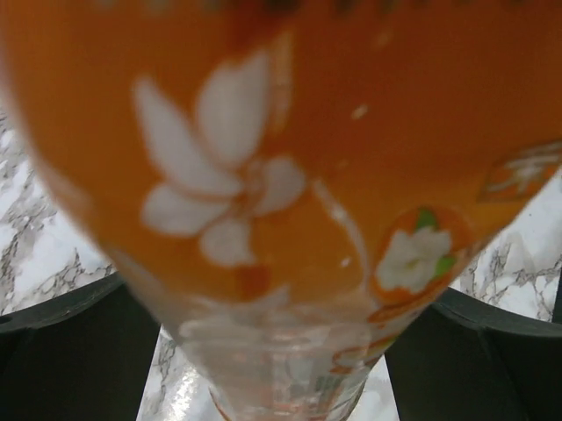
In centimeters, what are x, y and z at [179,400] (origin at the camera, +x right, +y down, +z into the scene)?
(-8.3, 14.8, 27.1)

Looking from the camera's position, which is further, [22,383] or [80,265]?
[80,265]

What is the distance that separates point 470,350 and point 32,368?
0.289 feet

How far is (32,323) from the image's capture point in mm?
74

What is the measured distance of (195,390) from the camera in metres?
0.275

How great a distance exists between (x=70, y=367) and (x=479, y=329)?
90 mm

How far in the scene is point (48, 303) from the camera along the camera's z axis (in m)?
0.089

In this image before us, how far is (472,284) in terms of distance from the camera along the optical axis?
324 millimetres

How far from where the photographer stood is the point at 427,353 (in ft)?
0.300

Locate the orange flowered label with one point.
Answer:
(263, 158)

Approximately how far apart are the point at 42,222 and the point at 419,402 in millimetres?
329

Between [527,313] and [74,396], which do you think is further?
[527,313]

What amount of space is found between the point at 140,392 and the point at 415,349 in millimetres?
92

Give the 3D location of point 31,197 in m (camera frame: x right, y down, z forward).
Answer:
(-0.228, -0.015, 0.307)

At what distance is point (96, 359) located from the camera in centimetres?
9.0

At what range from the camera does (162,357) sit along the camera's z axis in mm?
279

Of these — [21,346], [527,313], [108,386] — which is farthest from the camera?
[527,313]

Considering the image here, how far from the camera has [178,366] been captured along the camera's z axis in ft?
0.914
